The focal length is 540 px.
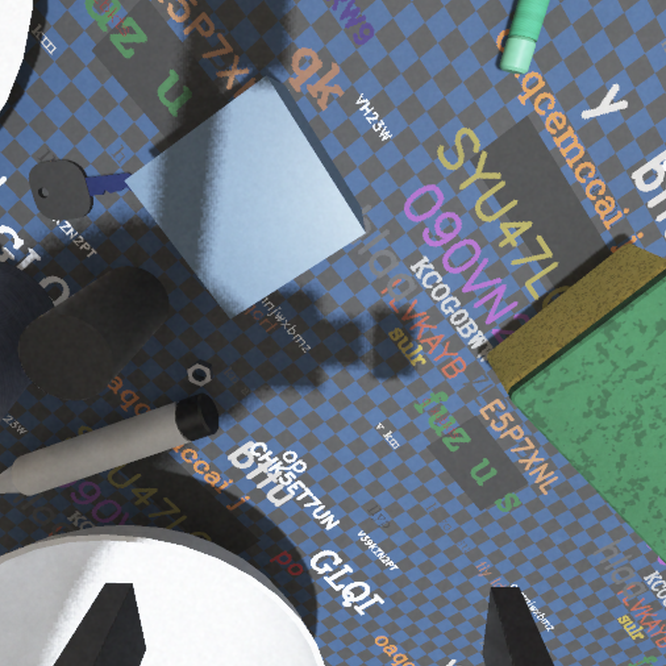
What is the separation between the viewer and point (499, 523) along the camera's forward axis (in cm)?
27.0

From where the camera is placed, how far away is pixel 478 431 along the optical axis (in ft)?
0.824

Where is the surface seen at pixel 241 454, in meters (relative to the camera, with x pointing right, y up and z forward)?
(-0.043, -0.058, 0.259)

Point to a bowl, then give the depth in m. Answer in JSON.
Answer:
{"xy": [179, 608], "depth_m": 0.290}

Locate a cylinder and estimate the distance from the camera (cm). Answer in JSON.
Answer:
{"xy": [94, 333], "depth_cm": 17.2}

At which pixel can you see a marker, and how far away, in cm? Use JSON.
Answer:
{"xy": [109, 446], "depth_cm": 23.7}

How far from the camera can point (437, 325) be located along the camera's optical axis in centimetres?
23.3

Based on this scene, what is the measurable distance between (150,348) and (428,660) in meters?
0.233

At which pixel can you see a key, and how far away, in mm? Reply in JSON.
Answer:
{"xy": [70, 188], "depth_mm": 212}

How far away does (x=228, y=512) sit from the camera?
271mm

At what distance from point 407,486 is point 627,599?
140 millimetres

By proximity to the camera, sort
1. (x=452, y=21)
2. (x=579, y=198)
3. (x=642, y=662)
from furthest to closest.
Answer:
(x=642, y=662) > (x=579, y=198) > (x=452, y=21)

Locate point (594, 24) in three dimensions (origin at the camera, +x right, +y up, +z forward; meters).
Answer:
(0.092, 0.108, 0.190)

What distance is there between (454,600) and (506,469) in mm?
86

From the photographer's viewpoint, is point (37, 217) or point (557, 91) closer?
point (557, 91)

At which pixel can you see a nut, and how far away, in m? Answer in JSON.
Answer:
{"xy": [199, 378], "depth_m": 0.242}

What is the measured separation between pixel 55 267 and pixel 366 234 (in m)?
0.129

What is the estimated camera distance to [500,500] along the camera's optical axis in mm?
265

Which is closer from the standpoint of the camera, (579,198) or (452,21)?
(452,21)

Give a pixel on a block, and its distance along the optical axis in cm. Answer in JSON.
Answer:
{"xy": [250, 198], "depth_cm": 16.4}

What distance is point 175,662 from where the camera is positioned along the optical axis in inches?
12.02

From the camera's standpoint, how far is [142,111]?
0.670ft

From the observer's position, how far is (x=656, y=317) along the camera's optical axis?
187mm
